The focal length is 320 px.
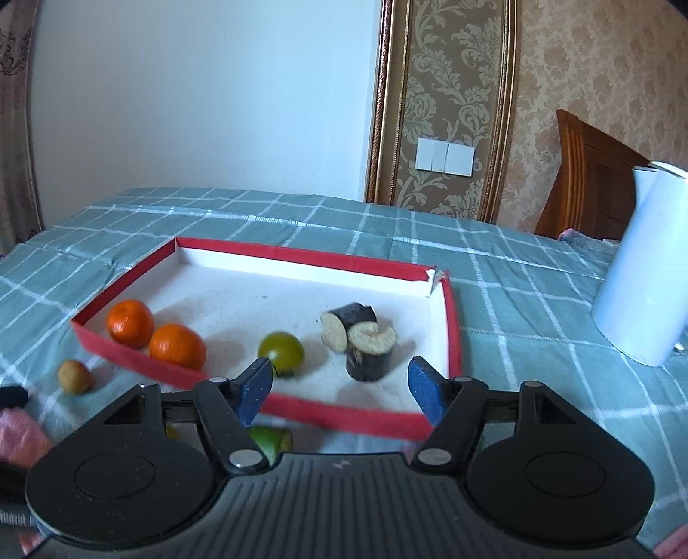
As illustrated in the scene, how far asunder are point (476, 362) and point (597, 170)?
103.8cm

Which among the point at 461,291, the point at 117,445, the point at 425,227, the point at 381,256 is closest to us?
the point at 117,445

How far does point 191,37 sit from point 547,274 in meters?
1.05

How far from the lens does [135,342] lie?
0.23 metres

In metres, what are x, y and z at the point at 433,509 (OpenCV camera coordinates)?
(0.015, 0.037, 0.042)

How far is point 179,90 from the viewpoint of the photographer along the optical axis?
0.73 metres

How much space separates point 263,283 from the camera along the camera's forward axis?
33.9cm

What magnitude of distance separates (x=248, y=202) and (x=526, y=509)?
2.100 feet

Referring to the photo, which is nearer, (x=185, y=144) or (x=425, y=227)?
(x=425, y=227)

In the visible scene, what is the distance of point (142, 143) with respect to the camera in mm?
789

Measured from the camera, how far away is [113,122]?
2.413 feet

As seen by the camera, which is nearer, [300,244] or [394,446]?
[394,446]

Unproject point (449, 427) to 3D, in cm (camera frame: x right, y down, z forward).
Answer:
(2.5, 3.3, 6.6)

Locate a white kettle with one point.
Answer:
(641,267)

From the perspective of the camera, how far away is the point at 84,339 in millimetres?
209

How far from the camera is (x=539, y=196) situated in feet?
3.04

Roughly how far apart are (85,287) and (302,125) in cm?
71.3

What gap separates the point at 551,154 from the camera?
2.811 feet
